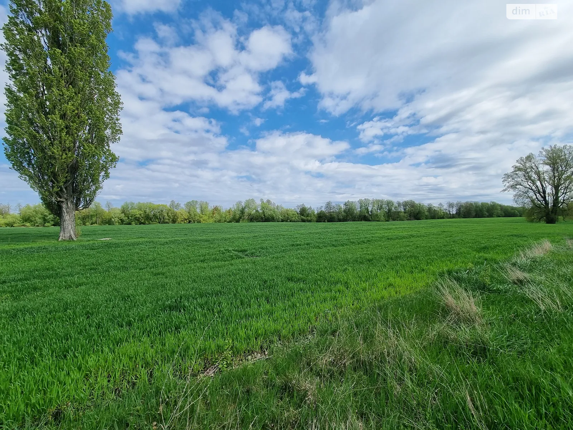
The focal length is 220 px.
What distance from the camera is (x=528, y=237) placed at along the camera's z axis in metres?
20.3

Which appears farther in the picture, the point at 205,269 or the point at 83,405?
the point at 205,269

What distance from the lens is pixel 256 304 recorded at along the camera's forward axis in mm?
5516

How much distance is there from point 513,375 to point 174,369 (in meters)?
4.23

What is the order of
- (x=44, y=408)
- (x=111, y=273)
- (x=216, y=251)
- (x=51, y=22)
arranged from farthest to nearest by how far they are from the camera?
1. (x=51, y=22)
2. (x=216, y=251)
3. (x=111, y=273)
4. (x=44, y=408)

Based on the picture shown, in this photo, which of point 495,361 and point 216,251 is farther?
point 216,251

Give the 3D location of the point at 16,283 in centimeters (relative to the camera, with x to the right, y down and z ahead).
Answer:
(-993, 251, 796)

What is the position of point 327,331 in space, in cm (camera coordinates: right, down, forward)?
(79, 227, 420)

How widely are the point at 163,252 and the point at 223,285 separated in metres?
10.2

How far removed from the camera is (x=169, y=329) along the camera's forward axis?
4348 millimetres

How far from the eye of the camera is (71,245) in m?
17.7

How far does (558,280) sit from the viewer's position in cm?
548

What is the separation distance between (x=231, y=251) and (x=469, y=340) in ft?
47.2

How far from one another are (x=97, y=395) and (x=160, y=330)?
68.9 inches

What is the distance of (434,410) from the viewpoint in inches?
83.0

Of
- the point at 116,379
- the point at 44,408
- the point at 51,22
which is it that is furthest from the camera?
the point at 51,22

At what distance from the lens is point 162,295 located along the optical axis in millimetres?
6398

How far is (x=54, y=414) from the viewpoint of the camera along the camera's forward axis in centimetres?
242

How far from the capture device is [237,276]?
28.1ft

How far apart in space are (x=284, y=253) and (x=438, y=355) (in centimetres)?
1208

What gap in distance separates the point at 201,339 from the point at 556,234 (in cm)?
3383

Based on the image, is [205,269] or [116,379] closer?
[116,379]

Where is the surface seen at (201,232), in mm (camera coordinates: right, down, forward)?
(-14861, 3084, 37625)
